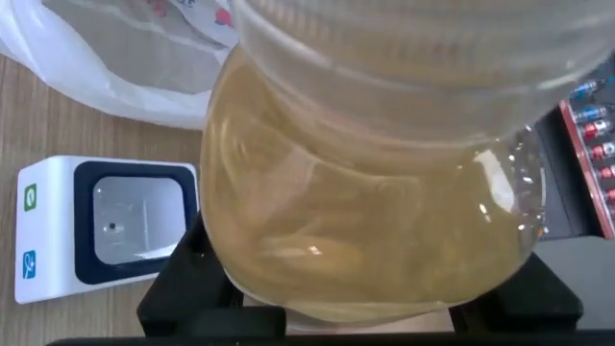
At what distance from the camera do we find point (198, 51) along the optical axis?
0.371 metres

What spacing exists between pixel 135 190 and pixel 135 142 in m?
0.092

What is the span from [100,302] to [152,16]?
29.3 centimetres

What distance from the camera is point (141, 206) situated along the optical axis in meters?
0.241

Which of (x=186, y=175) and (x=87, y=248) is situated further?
(x=186, y=175)

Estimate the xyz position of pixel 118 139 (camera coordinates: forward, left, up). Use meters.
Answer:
(0.300, 0.180, 0.028)

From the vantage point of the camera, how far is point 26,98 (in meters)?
0.247

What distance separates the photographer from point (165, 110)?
0.263 metres

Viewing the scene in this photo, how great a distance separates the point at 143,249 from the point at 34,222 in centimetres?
7.1

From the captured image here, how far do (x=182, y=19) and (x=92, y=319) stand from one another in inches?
12.75

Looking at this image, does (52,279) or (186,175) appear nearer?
(52,279)

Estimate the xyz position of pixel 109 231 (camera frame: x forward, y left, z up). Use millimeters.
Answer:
(220, 140, -44)

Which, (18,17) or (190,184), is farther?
(190,184)

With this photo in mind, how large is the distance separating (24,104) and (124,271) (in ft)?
0.516

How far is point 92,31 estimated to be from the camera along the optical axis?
0.949 feet

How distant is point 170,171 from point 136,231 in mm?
56

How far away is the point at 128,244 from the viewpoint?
22.6 cm

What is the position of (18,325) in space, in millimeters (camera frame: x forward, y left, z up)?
(213, 197, -108)

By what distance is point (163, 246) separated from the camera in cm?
24.5

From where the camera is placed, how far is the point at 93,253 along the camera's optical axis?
0.209 meters

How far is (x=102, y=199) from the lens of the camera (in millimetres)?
222
